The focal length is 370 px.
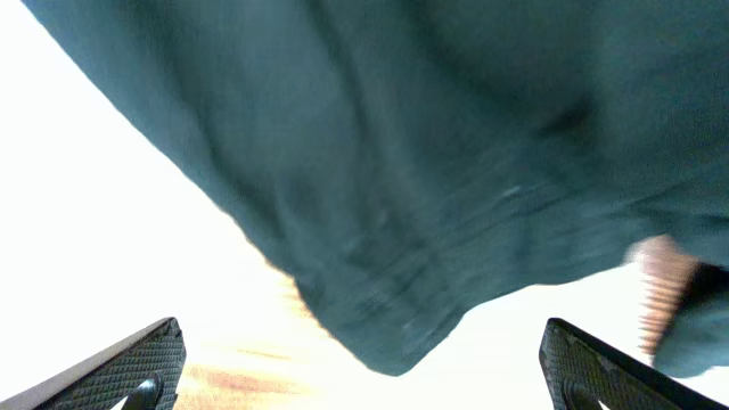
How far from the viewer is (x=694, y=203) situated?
17.5cm

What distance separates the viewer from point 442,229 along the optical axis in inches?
6.43

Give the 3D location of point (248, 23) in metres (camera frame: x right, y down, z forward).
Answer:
(-0.034, -0.054, 0.108)

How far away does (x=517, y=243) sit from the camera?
0.575ft

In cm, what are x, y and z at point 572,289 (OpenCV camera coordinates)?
(11.5, 4.7, 20.5)

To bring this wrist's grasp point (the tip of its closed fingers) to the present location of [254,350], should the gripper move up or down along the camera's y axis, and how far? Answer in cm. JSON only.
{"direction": "down", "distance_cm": 4.2}

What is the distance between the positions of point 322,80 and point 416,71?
0.032 meters

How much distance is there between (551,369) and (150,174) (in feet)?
0.461

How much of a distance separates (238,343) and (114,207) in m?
0.091

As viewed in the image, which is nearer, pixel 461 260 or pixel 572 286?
pixel 461 260

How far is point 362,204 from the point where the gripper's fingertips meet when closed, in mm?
66

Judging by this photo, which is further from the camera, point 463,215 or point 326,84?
point 463,215

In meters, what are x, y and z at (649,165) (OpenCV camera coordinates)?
(0.126, -0.018, 0.162)

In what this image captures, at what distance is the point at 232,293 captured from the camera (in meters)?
0.170

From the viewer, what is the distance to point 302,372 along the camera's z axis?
210 mm

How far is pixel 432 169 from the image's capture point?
0.484 feet

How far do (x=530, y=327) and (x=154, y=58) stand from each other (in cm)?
22.6

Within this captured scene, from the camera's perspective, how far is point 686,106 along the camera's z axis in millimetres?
150

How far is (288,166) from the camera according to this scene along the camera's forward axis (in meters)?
0.138

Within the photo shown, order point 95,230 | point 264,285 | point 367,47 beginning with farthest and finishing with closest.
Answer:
point 264,285, point 95,230, point 367,47

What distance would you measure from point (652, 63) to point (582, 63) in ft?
0.097

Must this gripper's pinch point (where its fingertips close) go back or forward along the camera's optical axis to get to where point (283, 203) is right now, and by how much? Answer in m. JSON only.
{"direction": "forward", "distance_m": 0.050}

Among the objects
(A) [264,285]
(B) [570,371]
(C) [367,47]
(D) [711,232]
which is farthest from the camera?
(D) [711,232]

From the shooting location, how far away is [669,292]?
221mm

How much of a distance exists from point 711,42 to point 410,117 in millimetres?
117

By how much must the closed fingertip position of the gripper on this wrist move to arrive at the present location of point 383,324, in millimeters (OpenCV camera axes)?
(10, 26, 91)

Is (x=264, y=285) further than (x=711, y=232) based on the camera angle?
No
